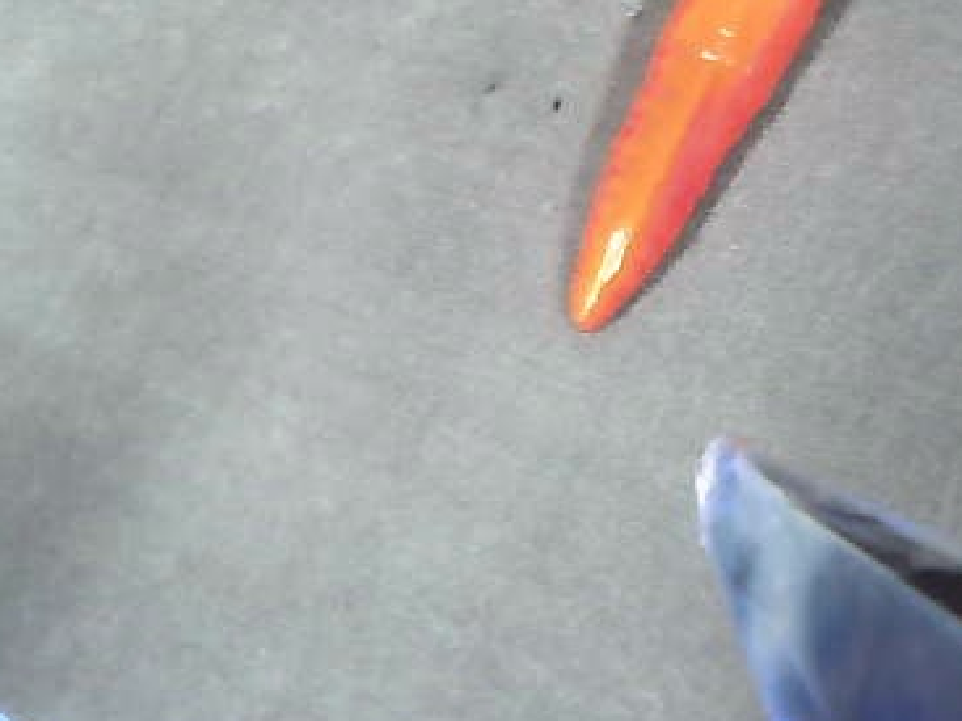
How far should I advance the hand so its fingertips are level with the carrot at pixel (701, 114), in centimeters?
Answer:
23.0 cm
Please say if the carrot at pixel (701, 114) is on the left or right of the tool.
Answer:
right
